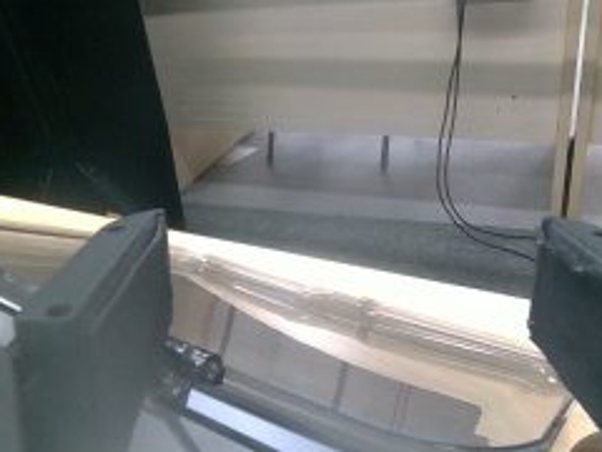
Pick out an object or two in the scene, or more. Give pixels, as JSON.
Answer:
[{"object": "clear lid", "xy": [374, 382]}]

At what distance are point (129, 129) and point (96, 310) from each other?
51.09 inches

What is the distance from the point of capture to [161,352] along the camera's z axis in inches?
3.38

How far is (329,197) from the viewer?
167.9cm

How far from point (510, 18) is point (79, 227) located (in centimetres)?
100.7

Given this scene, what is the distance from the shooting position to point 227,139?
204.8 cm

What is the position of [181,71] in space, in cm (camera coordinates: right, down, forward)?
(-34.0, -44.0, 154.4)

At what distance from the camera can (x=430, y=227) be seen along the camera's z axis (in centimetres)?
145.3

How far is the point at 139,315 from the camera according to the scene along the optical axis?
81 mm

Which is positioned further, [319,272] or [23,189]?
[23,189]

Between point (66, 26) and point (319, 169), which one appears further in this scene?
point (319, 169)

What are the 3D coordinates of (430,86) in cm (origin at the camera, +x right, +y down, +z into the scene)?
(29.6, -32.0, 124.4)

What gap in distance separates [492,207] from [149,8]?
108.1 centimetres

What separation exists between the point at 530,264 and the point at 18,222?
1.131 metres

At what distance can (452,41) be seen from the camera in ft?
3.811

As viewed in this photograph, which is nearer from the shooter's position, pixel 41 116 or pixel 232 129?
pixel 41 116

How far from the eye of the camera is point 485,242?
135.8 cm

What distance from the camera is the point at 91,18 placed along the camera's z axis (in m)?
1.138
